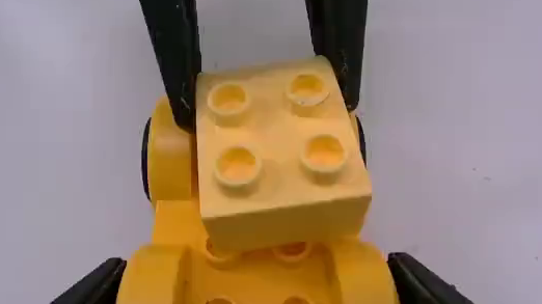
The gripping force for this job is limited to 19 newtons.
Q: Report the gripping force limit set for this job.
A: The gripping force limit is 19 newtons.
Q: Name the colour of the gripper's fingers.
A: The gripper's fingers are black.
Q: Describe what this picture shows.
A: Two black gripper fingers hold a pale yellow four-stud toy block over a yellow-orange wheeled toy base on a pale surface.
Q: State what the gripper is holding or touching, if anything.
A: A pale yellow four-stud block
Q: depth of the yellow chassis located at column 258, row 297
A: 0.088 meters, roughly.
Q: Is the pale yellow four-stud block located at column 271, row 125 more than 0.01 meters wide, edge to edge? Write 1 for yes and 0 for no.
A: 1
